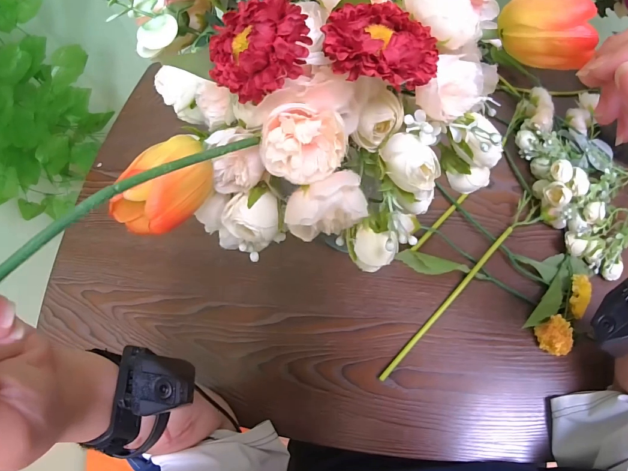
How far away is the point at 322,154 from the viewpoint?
144mm

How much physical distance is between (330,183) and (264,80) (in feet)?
0.152

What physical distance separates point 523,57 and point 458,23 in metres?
0.033

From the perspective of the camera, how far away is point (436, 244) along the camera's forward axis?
36.6 cm

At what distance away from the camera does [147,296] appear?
425 millimetres

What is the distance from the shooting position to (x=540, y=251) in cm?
33.9

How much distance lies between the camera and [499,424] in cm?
28.3

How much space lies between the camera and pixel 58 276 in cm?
49.1

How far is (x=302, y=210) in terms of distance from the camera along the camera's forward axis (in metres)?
0.143

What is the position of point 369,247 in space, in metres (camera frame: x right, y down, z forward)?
(0.026, 0.006, 0.171)

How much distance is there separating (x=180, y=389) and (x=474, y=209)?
0.342 m

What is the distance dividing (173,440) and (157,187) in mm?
199

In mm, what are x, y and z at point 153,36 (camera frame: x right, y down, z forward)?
(-76, -93, 141)

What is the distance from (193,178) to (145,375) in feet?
0.334

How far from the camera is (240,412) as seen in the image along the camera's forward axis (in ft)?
1.138

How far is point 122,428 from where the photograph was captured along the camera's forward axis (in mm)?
170

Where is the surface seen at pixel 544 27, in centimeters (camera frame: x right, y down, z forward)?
(9.0, -8.6, 10.9)

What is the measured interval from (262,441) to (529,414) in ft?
0.843
